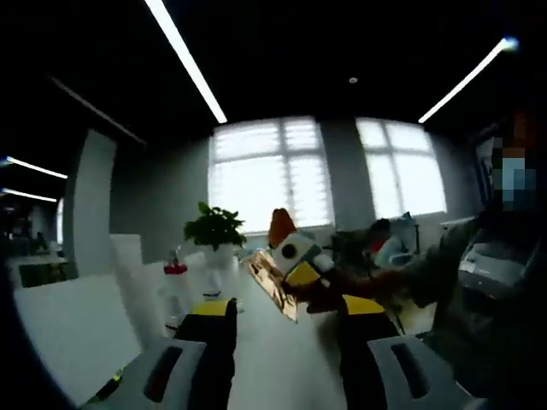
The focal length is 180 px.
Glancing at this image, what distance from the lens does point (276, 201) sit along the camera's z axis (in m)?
2.422

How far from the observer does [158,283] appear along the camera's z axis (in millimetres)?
555

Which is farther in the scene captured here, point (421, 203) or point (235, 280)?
point (421, 203)

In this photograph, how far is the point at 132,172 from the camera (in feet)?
7.902

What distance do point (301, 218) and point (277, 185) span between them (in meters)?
0.544

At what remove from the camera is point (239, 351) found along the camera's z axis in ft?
0.679

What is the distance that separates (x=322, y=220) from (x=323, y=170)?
706 millimetres

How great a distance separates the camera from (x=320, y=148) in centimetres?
246.8

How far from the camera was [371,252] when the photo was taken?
72.18 inches

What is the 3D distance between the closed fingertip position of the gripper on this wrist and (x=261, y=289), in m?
0.428

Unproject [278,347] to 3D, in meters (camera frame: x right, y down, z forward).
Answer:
(-0.006, 0.196, 0.219)

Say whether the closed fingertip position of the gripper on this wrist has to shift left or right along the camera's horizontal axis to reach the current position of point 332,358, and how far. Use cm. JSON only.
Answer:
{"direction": "right", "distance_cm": 6.7}

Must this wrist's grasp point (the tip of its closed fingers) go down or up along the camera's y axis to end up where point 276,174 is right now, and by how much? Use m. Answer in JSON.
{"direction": "up", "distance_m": 0.613}

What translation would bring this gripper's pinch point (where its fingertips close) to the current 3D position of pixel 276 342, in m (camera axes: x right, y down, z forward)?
(-0.007, 0.147, 0.109)

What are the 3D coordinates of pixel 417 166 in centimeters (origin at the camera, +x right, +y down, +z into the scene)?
(230.0, -84.3, 237.5)

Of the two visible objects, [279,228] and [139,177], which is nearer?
[279,228]

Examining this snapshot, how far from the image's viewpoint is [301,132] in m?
2.502

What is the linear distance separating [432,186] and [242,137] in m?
3.293

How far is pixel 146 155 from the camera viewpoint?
7.984 feet

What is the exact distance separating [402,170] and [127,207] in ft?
15.400

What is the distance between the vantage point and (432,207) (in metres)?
2.317

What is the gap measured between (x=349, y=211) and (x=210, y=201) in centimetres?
191.2

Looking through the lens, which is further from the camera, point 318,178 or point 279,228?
point 318,178

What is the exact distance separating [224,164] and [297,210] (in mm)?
1241

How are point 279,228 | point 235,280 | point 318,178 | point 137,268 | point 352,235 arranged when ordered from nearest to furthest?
point 137,268, point 235,280, point 279,228, point 352,235, point 318,178

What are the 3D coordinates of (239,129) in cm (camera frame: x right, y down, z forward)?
(-65.7, -132.7, 251.6)

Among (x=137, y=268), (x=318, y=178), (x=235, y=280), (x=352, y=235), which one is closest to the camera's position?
(x=137, y=268)
